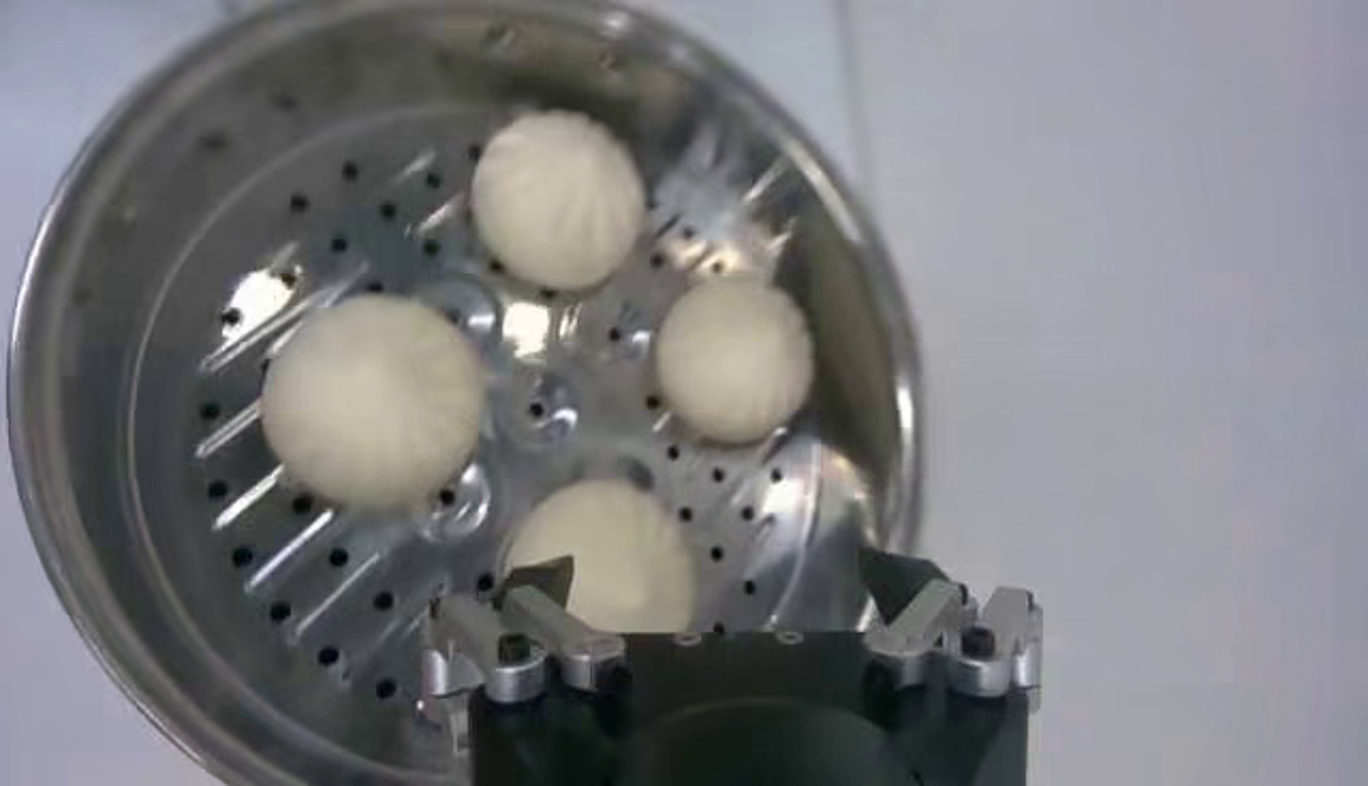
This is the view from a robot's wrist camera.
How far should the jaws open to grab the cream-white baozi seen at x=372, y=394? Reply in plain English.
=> A gripper closing on the cream-white baozi seen at x=372, y=394 needs an opening of about 70 millimeters.
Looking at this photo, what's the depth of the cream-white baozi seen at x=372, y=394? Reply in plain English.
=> The cream-white baozi seen at x=372, y=394 has a depth from the camera of 228 millimeters.
